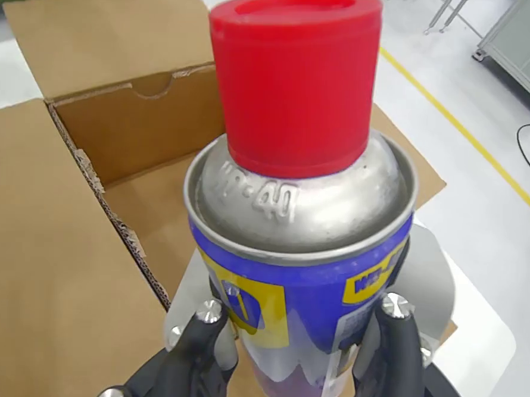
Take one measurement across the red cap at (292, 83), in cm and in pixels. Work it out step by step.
Actual size ≈ 3.3 cm
Edges: (219, 88), (373, 79)
Size in the image = sqrt((373 - 219)^2 + (88 - 79)^2) = 154 px
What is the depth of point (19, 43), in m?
0.26
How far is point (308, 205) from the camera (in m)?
0.06
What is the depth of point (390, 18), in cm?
245.4
